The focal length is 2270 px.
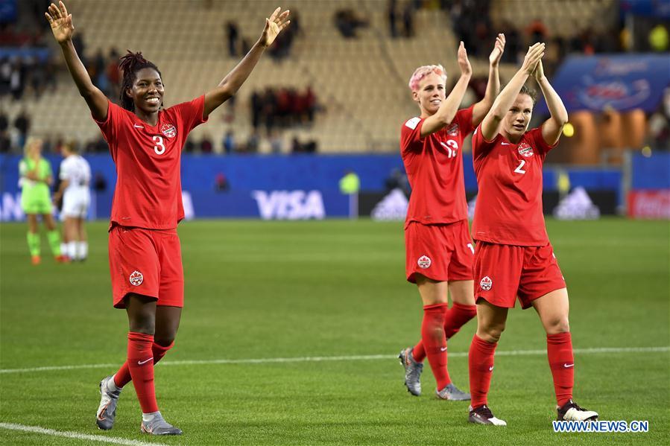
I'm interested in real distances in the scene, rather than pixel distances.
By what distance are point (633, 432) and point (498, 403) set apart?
229 cm

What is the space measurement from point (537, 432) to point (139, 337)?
8.14 ft

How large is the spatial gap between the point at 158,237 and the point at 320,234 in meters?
47.4

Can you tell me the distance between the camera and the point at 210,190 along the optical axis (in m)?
78.9

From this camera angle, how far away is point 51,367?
63.0ft

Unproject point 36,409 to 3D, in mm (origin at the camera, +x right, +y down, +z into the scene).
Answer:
(-2018, 1258, 15305)

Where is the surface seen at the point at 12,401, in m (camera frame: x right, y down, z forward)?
(-2.26, 1.25, 15.87)

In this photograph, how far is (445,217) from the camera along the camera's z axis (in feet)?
54.8

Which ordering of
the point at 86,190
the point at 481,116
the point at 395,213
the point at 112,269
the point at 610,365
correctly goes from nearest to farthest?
the point at 112,269, the point at 481,116, the point at 610,365, the point at 86,190, the point at 395,213

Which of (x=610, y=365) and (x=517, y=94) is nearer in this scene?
(x=517, y=94)

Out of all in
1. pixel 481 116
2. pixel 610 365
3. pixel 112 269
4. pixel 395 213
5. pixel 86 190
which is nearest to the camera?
pixel 112 269

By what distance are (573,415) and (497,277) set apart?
1.00m

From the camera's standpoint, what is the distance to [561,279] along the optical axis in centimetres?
1415

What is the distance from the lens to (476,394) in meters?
14.5

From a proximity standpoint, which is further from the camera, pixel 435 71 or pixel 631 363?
pixel 631 363

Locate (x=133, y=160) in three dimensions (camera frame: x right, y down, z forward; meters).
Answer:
(-1.20, -0.37, 13.49)

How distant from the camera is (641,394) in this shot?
16578mm

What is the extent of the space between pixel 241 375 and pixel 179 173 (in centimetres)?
482

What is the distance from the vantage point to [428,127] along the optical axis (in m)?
15.3

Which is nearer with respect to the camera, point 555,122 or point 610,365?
point 555,122

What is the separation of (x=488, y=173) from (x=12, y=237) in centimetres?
4466

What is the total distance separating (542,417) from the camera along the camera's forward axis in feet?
48.8

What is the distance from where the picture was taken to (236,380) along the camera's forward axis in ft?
58.9
